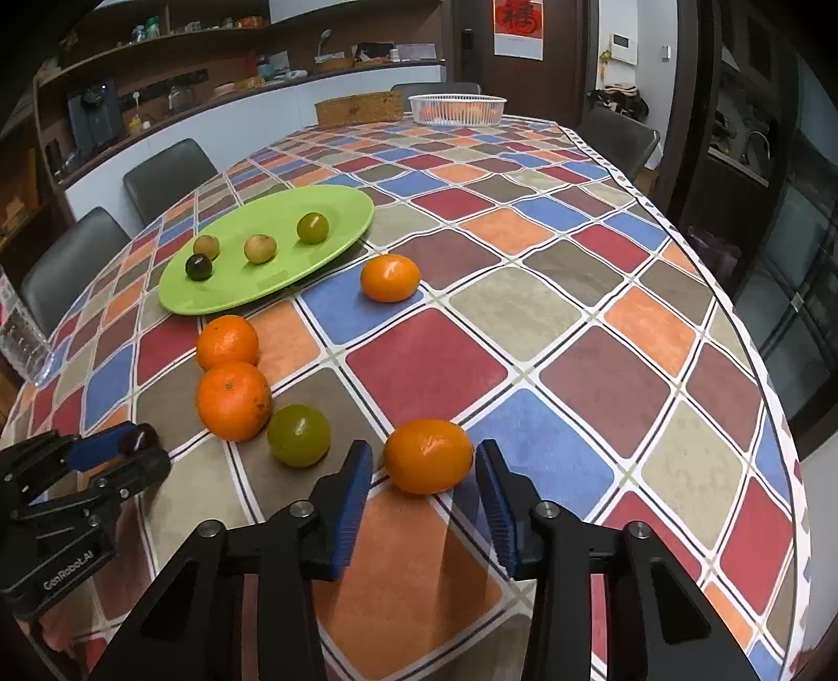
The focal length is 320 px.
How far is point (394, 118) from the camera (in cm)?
73.9
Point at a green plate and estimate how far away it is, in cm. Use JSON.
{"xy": [236, 282], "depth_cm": 23.1}
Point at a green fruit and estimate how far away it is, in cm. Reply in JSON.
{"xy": [298, 429], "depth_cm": 12.6}
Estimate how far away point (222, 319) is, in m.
0.159
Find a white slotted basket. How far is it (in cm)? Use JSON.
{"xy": [432, 109], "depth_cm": 62.8}
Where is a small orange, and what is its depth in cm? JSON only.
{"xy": [391, 277], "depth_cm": 19.0}
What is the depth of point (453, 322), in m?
0.194
